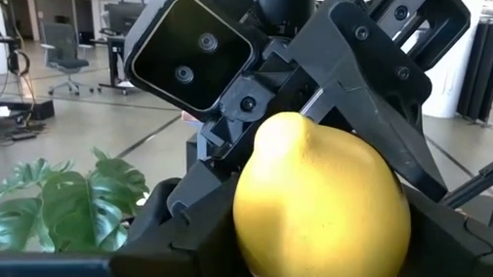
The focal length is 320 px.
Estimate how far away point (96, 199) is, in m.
0.36
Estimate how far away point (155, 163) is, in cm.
296.3
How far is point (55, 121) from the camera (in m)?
3.88
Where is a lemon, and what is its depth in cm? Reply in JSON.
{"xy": [318, 210], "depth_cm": 6.7}
